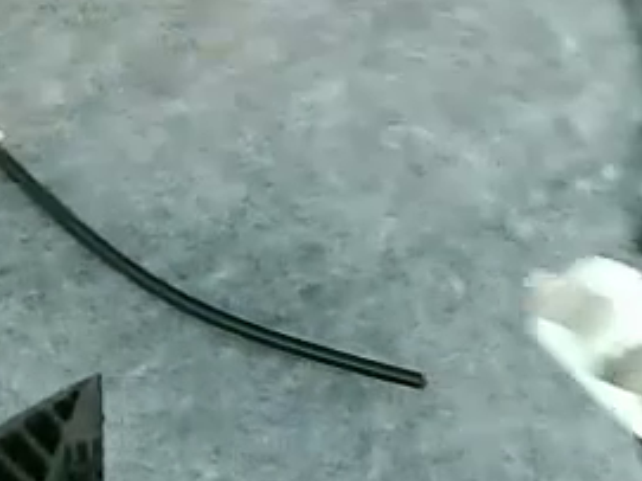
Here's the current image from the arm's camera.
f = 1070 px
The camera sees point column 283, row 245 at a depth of 27.5 centimetres.
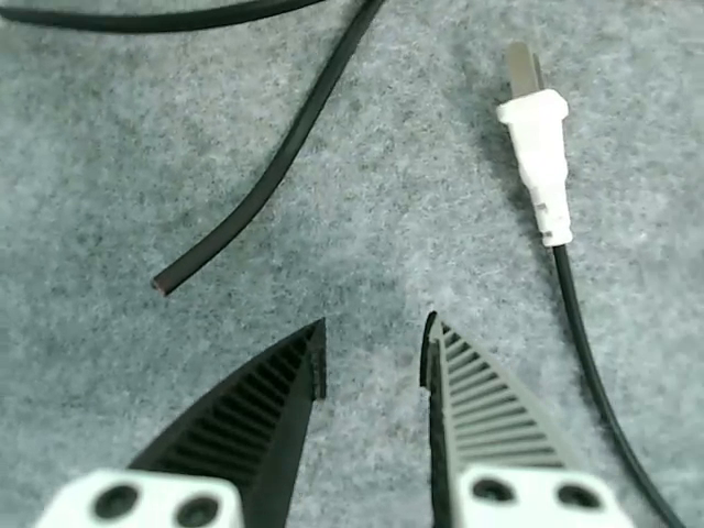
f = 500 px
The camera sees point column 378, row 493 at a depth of 13.2 centimetres.
